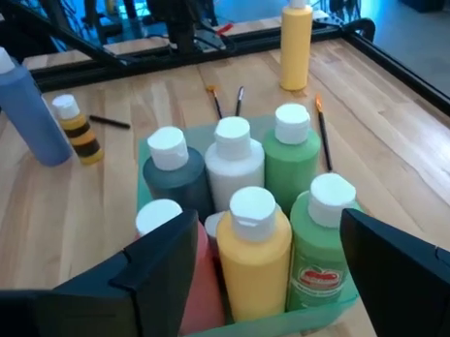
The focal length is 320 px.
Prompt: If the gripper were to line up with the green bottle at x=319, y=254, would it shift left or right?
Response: right

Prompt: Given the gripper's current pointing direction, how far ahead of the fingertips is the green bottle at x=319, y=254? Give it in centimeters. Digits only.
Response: 7.4

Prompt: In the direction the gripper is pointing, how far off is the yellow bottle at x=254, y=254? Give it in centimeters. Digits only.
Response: 6.6

